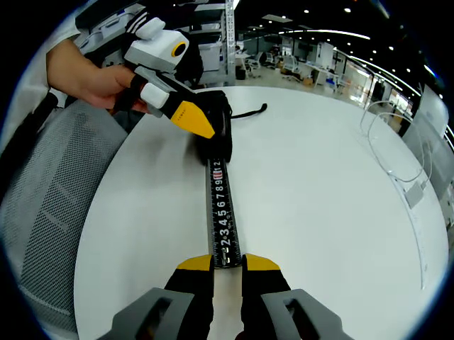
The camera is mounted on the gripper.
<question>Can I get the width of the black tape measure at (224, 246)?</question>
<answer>2.3 cm</answer>
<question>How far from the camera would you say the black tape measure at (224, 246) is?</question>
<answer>11.3 cm</answer>
